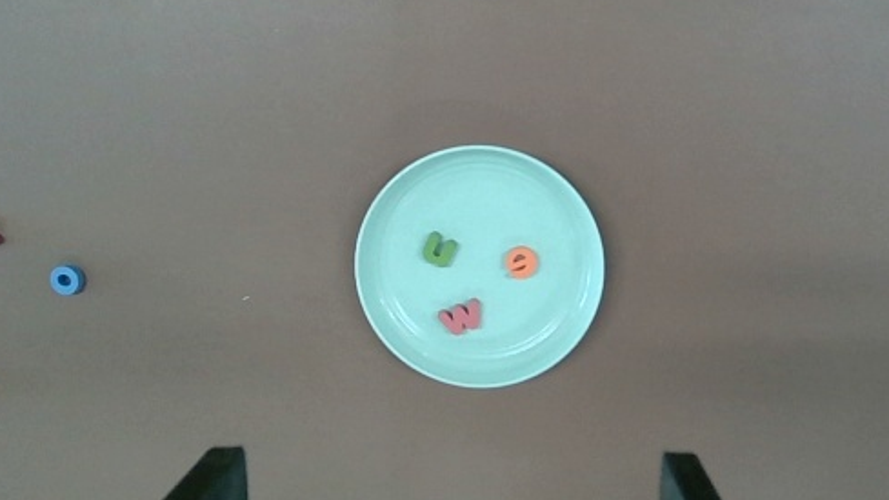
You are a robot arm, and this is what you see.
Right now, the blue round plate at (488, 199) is 40.9 cm from the gripper tips.
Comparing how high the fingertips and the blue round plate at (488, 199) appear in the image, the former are lower.
